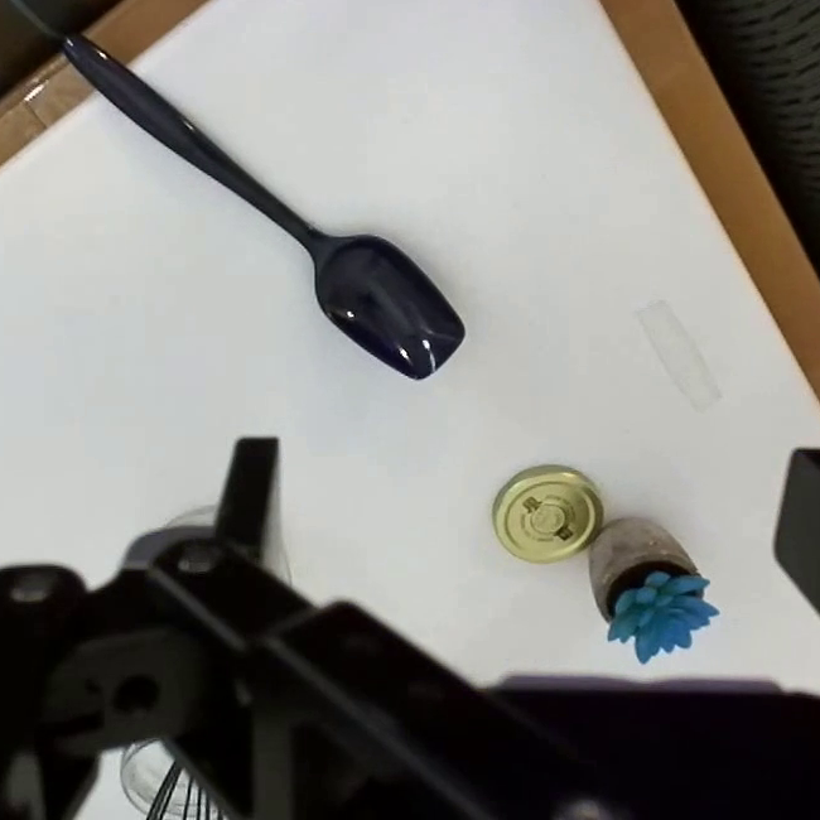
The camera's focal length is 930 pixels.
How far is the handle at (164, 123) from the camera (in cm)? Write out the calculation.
Physical size ≈ 15.6 cm
Edges: (65, 40), (312, 246)
Apparent size = √((312 − 65)² + (246 − 40)²) = 322 px
Depth = focal length × physical size / apparent size = 930 × 15.6 / 322 = 45.1 cm
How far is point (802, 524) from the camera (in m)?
0.154
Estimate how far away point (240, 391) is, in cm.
53.5
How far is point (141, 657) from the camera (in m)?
0.112
